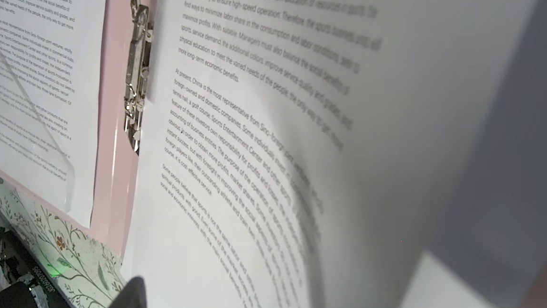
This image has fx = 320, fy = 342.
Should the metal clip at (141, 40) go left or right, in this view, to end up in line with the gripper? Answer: right
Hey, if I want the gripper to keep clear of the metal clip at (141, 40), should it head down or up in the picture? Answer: down
